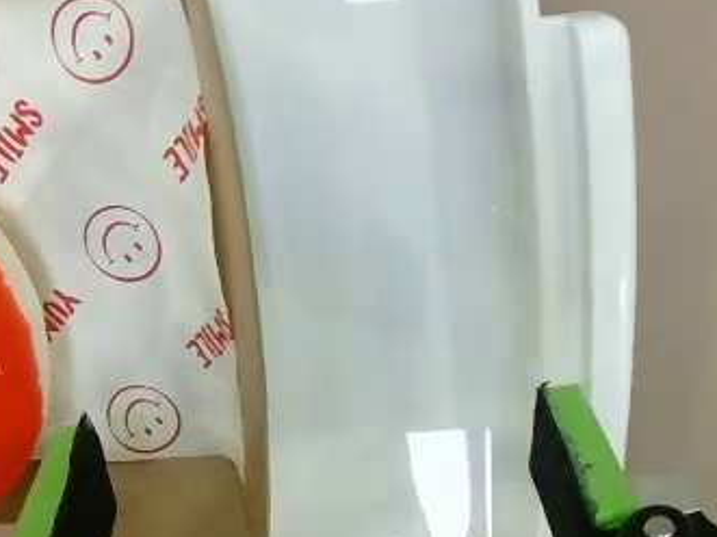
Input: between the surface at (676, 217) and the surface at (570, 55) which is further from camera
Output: the surface at (676, 217)
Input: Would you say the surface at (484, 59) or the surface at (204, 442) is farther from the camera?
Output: the surface at (204, 442)
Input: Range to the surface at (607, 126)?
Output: around 5.5 inches
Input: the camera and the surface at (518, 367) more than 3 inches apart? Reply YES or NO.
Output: YES
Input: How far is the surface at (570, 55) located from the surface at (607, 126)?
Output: around 0.6 inches
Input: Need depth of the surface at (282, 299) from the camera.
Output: around 6.6 inches
